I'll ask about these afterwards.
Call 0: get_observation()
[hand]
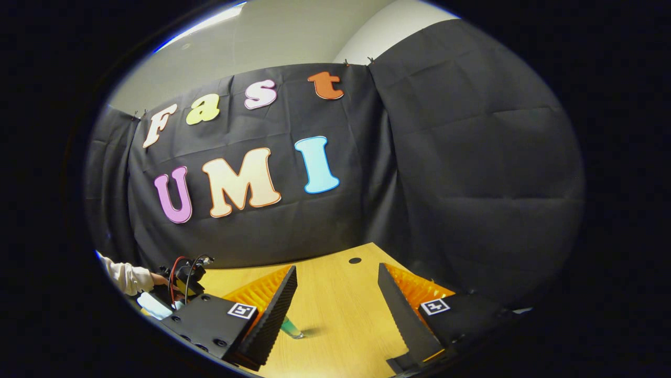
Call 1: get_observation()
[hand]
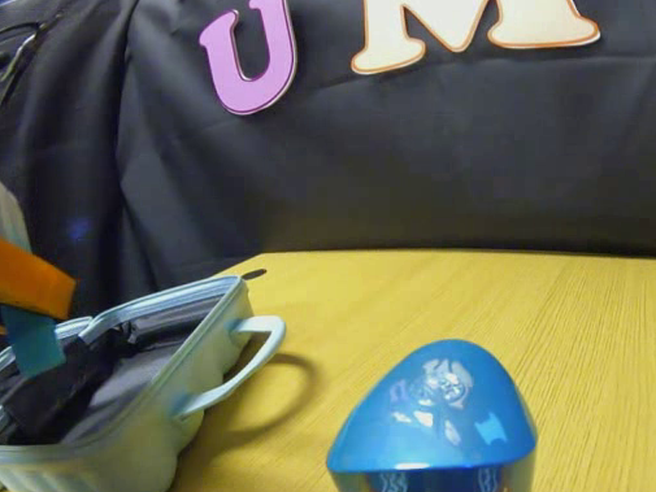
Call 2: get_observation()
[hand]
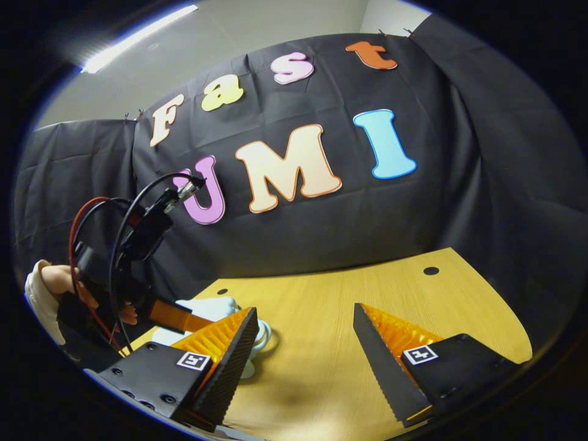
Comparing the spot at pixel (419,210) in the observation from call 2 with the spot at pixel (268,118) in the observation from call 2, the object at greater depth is the spot at pixel (268,118) in the observation from call 2.
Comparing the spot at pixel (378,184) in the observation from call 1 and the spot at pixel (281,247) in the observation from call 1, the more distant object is the spot at pixel (281,247) in the observation from call 1.
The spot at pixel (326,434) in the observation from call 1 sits 10.9 inches from the camera.
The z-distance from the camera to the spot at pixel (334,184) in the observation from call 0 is 33.0 inches.
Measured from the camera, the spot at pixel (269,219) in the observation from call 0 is 29.3 inches away.
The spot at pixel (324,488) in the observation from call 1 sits 8.7 inches from the camera.
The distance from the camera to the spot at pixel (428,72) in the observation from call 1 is 23.0 inches.
